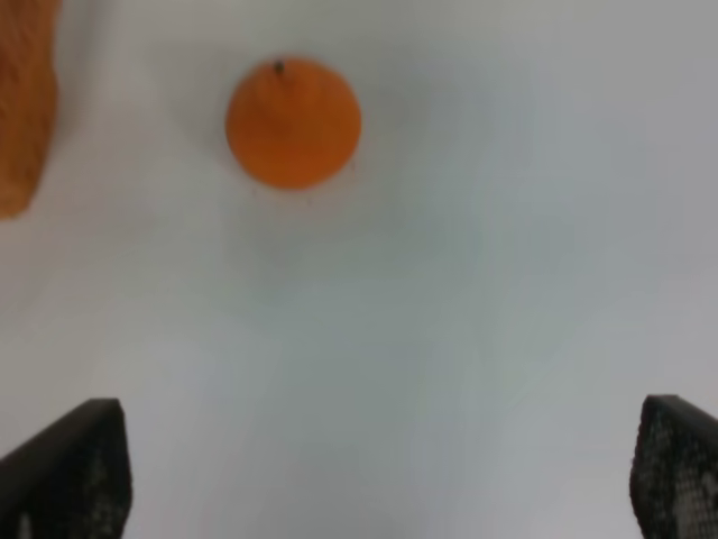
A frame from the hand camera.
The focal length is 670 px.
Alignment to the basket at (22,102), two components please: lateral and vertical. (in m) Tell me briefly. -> Shift it 0.196 metres to the left and 0.015 metres up.
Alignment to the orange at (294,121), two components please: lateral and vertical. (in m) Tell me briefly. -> Shift it 0.039 metres to the left and 0.006 metres up.
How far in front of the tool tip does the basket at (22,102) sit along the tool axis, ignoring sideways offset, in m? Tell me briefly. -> Around 0.304 metres to go.
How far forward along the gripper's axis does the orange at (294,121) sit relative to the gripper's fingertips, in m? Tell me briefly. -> 0.295 metres ahead.
